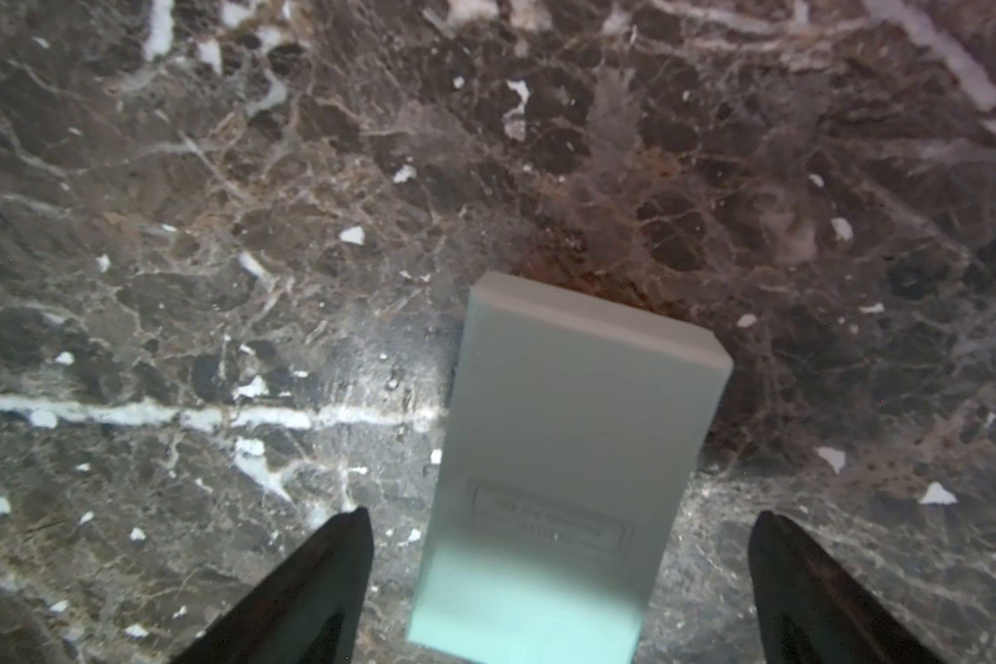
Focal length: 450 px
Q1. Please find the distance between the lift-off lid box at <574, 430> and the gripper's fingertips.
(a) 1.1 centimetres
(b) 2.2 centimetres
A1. (b) 2.2 centimetres

